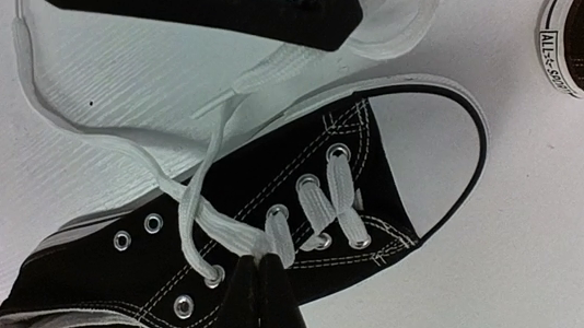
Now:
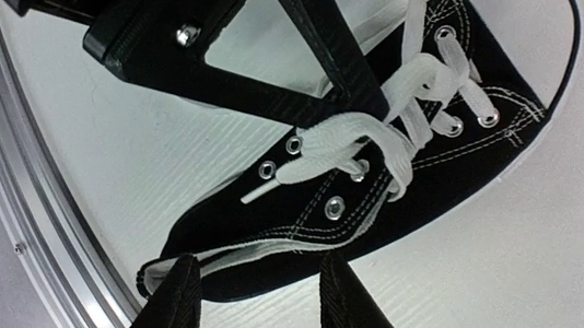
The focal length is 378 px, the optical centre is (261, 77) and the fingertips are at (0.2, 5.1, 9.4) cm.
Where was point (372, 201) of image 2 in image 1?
[219, 316]
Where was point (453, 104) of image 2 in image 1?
[328, 228]
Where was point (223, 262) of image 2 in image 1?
[71, 321]
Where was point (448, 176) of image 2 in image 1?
[305, 280]
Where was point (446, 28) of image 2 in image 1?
[342, 147]
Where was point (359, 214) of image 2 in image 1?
[206, 323]
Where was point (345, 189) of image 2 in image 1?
[196, 290]
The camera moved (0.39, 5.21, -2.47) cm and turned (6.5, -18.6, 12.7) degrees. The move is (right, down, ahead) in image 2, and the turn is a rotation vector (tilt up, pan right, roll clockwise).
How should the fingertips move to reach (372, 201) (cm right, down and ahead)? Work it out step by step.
In image 1: (219, 316)
Lens distortion: too large to triangulate
Depth by eye ≈ 13.1 cm
Right of the camera ≈ 4.1 cm
Down from the camera ≈ 4.6 cm
From the fingertips = (right, down, depth) - fingertips = (4.1, 4.6, 13.1) - (0.2, 5.1, 9.4) = (3.9, -0.5, 3.7) cm
Would closing now pinch that exact spot? no
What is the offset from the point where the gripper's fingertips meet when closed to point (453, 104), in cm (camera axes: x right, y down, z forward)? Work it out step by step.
In image 1: (328, 228)
Lens distortion: large, but it has little effect on this depth
Without the rotation = (328, 228) rotated by (-6.5, 18.6, -12.7) degrees = (521, 269)
Shift in y = 269 - 104 = 165 px
Pixels from centre = 269 - 77 = 192 px
Depth = (focal length * move down - pixels from centre * move ahead) / shift = (378 * 5.21 - 192 * (-2.47)) / 165 = (1969.38 - (-474.24)) / 165 = 2443.62 / 165 = 14.8 cm
Right of the camera ≈ 8.3 cm
Down from the camera ≈ 1.2 cm
From the fingertips = (right, down, depth) - fingertips = (8.3, 1.2, 14.8) - (0.2, 5.1, 9.4) = (8.1, -3.9, 5.4) cm
Would closing now pinch that exact spot? no
